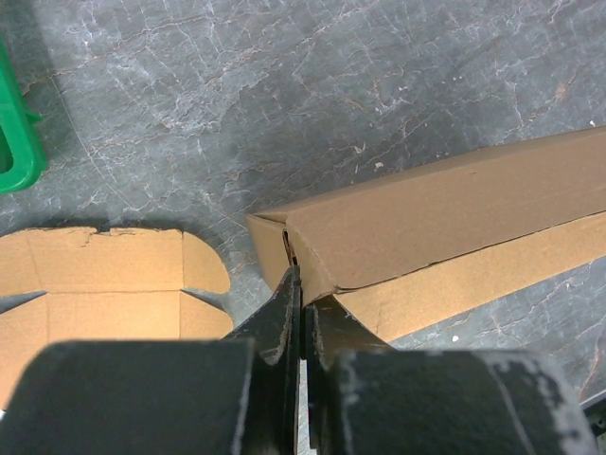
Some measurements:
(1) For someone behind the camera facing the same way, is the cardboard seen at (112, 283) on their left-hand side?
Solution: Yes.
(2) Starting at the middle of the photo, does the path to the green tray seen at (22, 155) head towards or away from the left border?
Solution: Towards.
